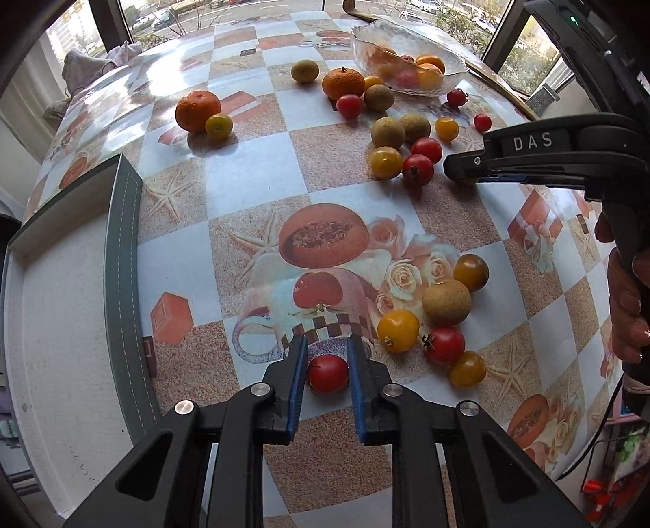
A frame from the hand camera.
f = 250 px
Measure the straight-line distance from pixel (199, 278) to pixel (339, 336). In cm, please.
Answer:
About 9 cm, straight-line.
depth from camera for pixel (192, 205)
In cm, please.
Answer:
Somewhere near 15 cm.
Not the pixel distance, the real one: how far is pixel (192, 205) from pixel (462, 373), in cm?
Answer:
Estimated: 20 cm.
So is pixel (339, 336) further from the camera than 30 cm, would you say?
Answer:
No.
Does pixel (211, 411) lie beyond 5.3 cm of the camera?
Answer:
Yes.
